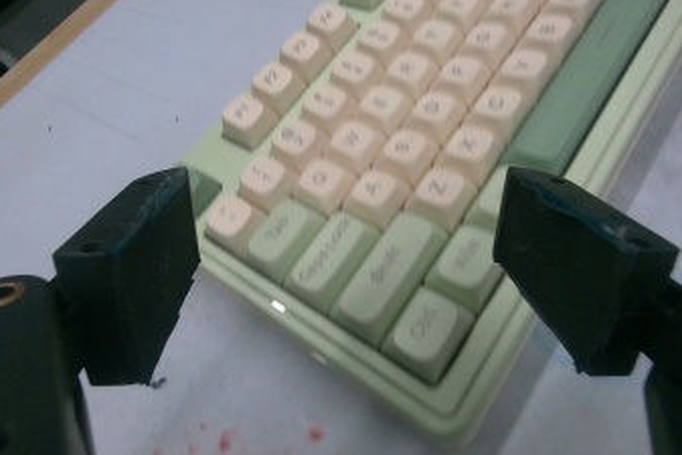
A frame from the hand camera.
If a sheet slid horizontally across the camera's lens and covered the green space bar @ (x=561, y=120) before the Ctrl key @ (x=436, y=322), which side did it come in from, right or left?

Right.

If the green space bar @ (x=561, y=120) and the Ctrl key @ (x=436, y=322) were accidentally swapped, on which side of the Ctrl key @ (x=436, y=322) would the green space bar @ (x=561, y=120) then be, left or right?

Left.

